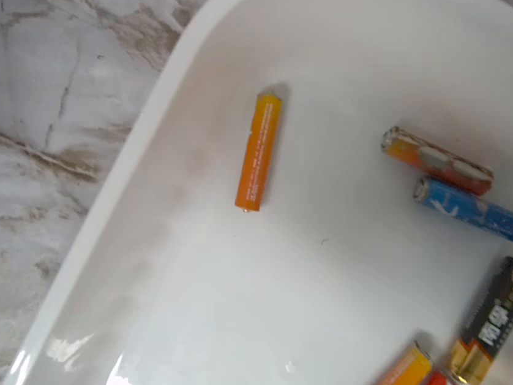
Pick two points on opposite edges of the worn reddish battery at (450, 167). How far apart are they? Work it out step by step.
Actual size ≈ 4.6 cm
Edges: (383, 136), (490, 186)
Apparent size = √((490 − 383)² + (186 − 136)²) = 118 px
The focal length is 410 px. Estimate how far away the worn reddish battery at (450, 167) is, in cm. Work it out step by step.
Distance from the camera = focal length × actual size ÷ apparent size = 410 × 4.6 ÷ 118 = 16.0 cm
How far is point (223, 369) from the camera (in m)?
0.17
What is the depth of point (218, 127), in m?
0.17
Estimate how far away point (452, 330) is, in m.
0.17
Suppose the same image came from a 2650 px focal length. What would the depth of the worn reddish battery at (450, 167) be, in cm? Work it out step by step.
Distance from the camera = focal length × actual size ÷ apparent size = 2650 × 4.6 ÷ 118 = 103.3 cm
